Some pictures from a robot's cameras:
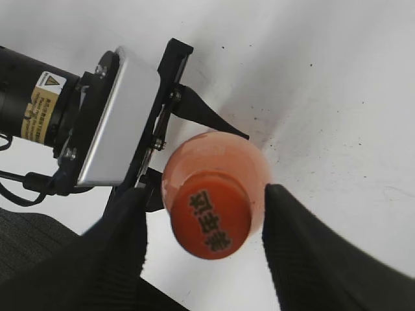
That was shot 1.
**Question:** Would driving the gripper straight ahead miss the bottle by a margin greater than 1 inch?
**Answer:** no

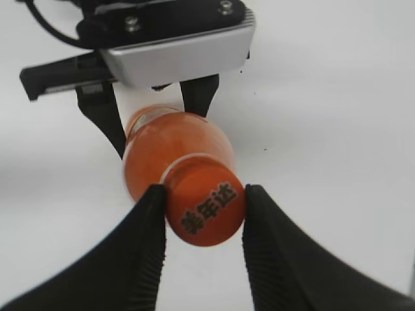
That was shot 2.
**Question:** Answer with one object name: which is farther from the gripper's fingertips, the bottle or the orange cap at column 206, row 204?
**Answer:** the bottle

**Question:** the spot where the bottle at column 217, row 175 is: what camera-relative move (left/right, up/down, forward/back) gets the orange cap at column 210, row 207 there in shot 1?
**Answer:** right 0.1 inches, then up 0.4 inches, then forward 0.3 inches

